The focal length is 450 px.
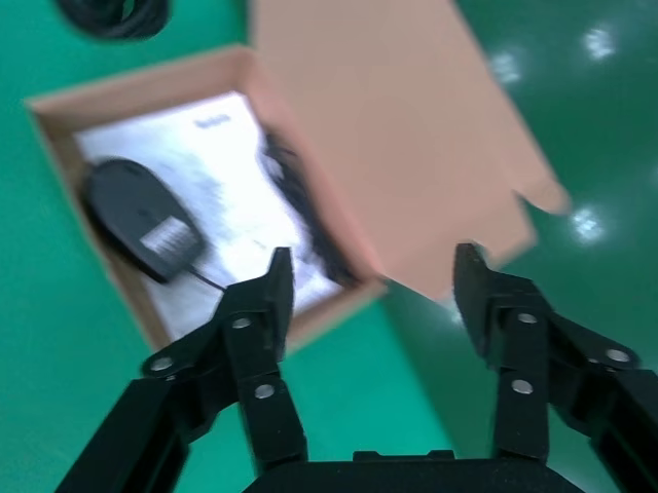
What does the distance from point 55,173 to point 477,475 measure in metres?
0.400

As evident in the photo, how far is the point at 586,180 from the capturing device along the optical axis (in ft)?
1.739

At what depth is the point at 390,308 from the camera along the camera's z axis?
44.4 cm

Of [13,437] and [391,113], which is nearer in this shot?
[13,437]

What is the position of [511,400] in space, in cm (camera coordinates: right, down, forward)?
(3.6, 3.0, 8.6)

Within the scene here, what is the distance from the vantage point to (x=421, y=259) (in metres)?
0.403

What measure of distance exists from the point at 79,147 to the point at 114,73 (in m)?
0.081

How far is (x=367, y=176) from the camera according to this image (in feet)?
1.323

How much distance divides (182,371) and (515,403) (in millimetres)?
71

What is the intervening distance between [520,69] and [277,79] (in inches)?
12.51

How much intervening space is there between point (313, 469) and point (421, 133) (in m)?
0.396

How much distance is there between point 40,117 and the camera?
34.5 cm

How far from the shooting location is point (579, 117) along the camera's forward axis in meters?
0.544

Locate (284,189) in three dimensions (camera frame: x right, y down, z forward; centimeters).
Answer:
(-4.2, -5.4, 42.9)

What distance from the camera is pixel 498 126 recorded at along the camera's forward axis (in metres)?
0.457

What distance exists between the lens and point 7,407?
317mm

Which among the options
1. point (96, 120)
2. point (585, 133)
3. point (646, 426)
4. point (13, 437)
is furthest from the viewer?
point (585, 133)

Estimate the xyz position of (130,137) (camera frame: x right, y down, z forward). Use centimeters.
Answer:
(-17.3, -9.5, 39.7)

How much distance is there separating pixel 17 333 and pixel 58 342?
27 mm

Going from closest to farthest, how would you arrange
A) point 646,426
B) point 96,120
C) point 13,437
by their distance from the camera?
point 646,426 < point 13,437 < point 96,120

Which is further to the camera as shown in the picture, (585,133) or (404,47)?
(585,133)

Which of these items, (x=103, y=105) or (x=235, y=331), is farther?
(x=103, y=105)

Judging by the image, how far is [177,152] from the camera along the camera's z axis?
40.8 cm
